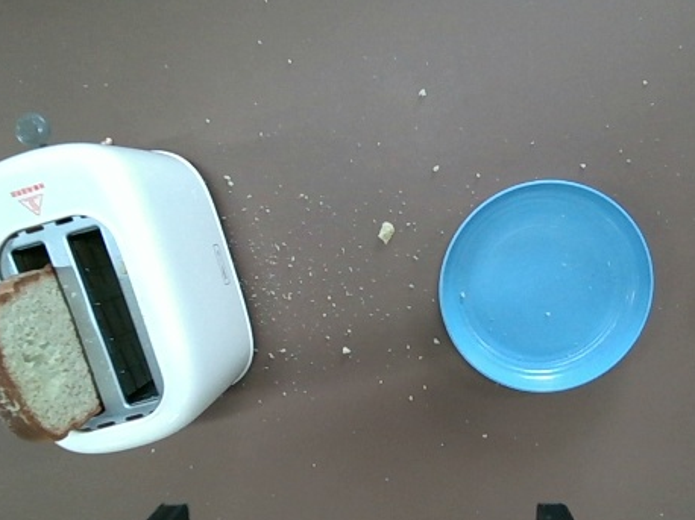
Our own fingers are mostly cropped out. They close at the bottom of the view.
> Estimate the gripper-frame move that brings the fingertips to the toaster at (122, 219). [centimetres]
left 18.2 centimetres, then up 9.3 centimetres, then forward 24.4 centimetres
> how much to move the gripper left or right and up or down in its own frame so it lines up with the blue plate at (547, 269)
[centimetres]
right 14.6 centimetres, then up 5.2 centimetres
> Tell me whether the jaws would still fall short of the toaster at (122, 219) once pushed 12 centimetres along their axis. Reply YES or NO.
YES
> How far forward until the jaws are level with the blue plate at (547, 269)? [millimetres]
approximately 398 millimetres
